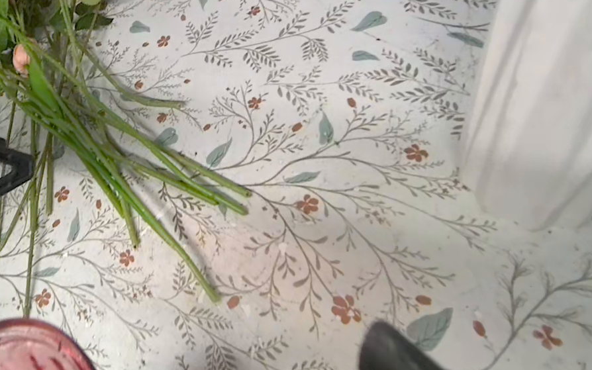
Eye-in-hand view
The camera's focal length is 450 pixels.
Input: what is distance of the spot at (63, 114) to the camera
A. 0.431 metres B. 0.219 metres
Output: A.
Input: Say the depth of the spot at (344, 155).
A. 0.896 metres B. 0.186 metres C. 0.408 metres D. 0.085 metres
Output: C.
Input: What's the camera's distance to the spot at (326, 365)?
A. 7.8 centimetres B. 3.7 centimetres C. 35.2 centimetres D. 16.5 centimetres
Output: C.
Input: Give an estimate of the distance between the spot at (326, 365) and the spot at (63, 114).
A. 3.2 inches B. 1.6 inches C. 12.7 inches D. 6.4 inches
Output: C.
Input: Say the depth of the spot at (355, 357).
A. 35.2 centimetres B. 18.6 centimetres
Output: A.
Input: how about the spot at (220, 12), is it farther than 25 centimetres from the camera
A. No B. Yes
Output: B.
